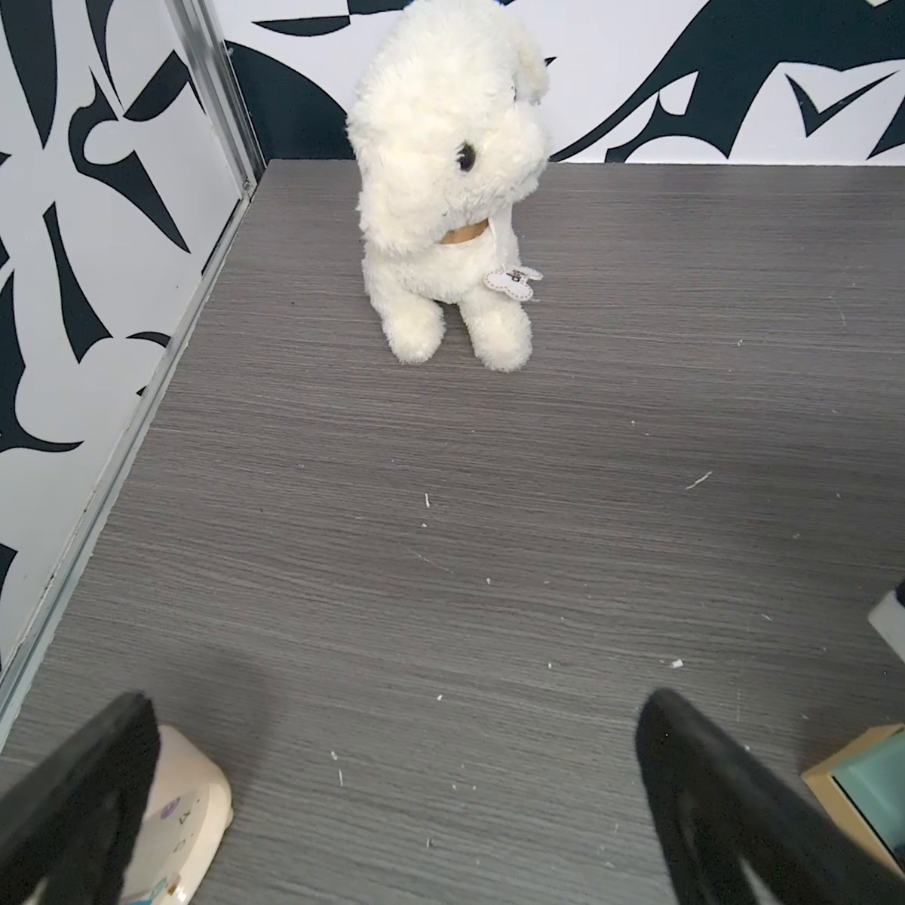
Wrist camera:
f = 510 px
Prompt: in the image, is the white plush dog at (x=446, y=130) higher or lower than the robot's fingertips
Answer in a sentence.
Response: In the image, the white plush dog at (x=446, y=130) appears higher than the robot's fingertips.

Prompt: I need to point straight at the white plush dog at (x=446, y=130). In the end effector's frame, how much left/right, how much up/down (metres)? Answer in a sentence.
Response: The sideways and vertical offset from the gripper's axis to the white plush dog at (x=446, y=130) is 0.031 m to the right and 0.102 m up.

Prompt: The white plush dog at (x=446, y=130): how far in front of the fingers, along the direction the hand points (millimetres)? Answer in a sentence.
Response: Measured along the approach axis, the fingertips are short of the white plush dog at (x=446, y=130) by 241 mm.

